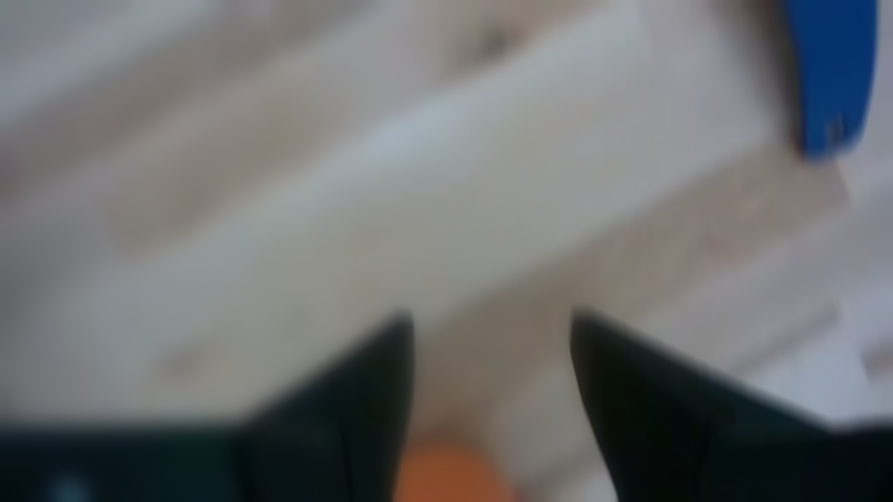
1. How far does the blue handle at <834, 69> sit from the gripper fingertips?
203 millimeters
